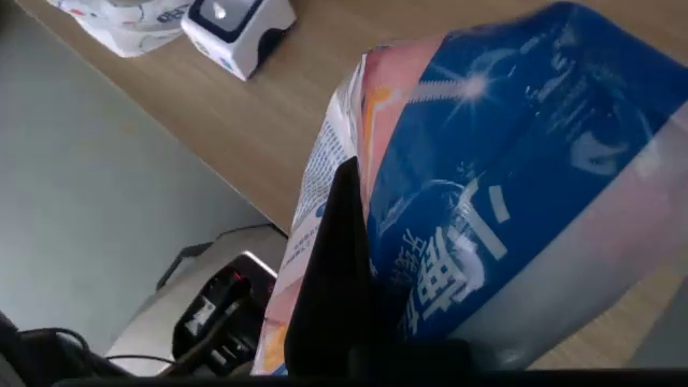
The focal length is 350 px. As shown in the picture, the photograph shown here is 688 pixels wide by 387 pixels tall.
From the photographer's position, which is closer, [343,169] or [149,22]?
[343,169]

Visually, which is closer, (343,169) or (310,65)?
(343,169)

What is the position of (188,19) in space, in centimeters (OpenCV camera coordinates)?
(-18.5, -21.0, 41.6)

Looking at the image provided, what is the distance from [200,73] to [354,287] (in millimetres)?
469

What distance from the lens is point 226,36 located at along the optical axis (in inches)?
15.76

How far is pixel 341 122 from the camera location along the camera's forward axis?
0.429ft

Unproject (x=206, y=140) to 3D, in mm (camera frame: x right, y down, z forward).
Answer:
(-171, -69, 439)

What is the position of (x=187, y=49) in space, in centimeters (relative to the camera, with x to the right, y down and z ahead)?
(-21.2, -19.8, 47.5)

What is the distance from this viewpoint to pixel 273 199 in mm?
406

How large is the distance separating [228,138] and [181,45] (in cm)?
16.3

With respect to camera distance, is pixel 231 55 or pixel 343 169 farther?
pixel 231 55

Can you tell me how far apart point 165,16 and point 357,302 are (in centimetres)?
48.8

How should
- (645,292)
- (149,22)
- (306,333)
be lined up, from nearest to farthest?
1. (306,333)
2. (645,292)
3. (149,22)

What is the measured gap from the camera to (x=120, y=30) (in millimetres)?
450

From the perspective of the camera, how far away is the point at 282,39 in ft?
1.497

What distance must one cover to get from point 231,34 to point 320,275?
398 millimetres

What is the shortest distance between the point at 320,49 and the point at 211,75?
149mm

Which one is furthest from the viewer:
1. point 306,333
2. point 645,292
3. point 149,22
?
point 149,22

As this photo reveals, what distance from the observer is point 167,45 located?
0.483 metres

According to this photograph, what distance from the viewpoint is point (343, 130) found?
0.419ft

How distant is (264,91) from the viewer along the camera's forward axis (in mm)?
442

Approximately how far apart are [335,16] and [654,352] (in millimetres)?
493

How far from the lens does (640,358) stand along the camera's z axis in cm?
32.0
